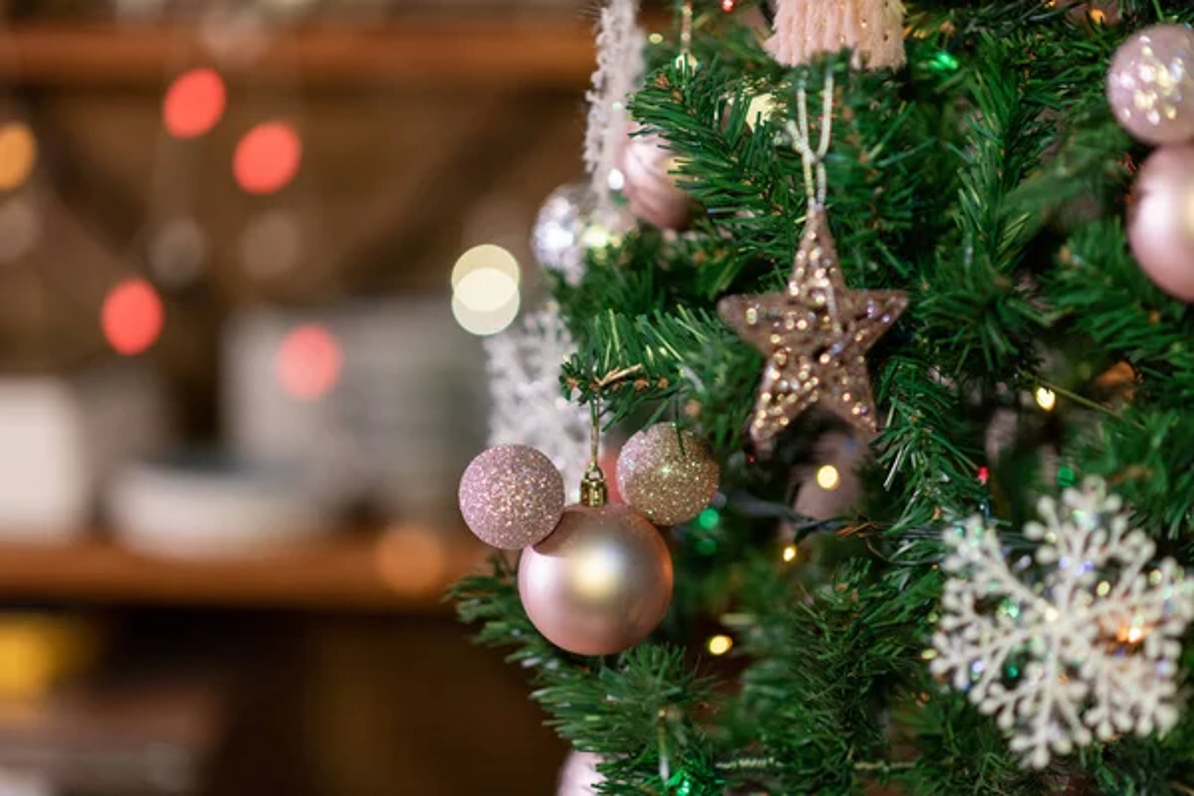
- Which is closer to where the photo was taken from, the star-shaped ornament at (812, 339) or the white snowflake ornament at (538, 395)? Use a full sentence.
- In the comparison between the star-shaped ornament at (812, 339) and the white snowflake ornament at (538, 395), the closer to the camera is the star-shaped ornament.
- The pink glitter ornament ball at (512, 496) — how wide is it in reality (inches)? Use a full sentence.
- A grasp on the pink glitter ornament ball at (512, 496) requires a jaw opening of about 1.6 in.
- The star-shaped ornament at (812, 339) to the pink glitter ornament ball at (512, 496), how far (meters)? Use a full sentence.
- The estimated distance from the pink glitter ornament ball at (512, 496) to the star-shaped ornament at (812, 339) is 0.132 m.
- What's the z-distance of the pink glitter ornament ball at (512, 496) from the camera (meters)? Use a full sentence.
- From the viewpoint of this photo, the pink glitter ornament ball at (512, 496) is 0.766 m away.
